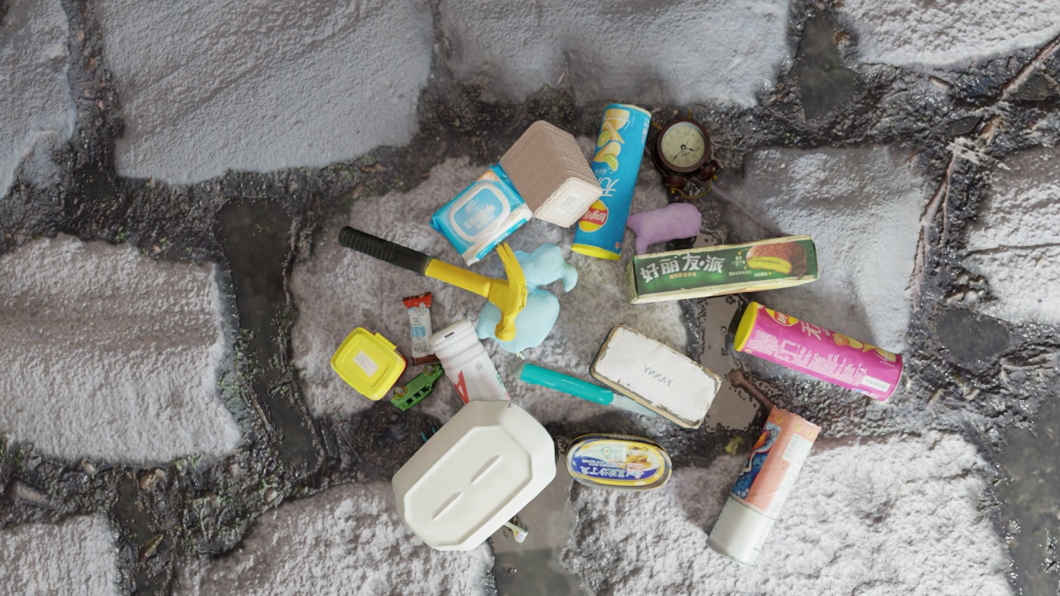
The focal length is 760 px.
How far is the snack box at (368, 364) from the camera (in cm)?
108.4
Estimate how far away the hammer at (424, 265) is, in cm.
107.1
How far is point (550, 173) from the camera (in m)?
1.000
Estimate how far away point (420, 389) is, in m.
1.079
